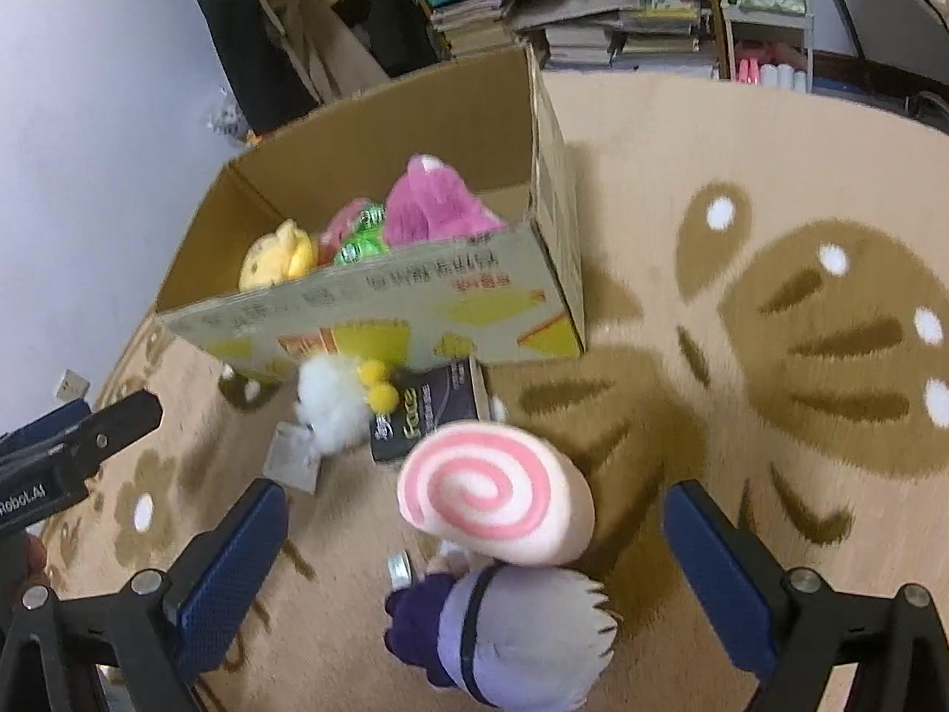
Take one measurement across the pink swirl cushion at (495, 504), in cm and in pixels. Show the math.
True span ≈ 5.3 cm
Edges: (480, 554), (519, 428)
Apparent span = √((519 - 480)² + (554 - 428)²) = 132 px
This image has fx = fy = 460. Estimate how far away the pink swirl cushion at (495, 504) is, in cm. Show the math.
Distance from the camera = focal length × true span / apparent span = 460 × 5.3 / 132 = 18.5 cm
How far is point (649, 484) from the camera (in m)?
0.20
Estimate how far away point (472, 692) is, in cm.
15.0
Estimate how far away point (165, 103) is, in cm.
92.9
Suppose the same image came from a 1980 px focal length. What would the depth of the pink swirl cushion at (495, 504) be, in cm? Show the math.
Distance from the camera = focal length × true span / apparent span = 1980 × 5.3 / 132 = 79.5 cm
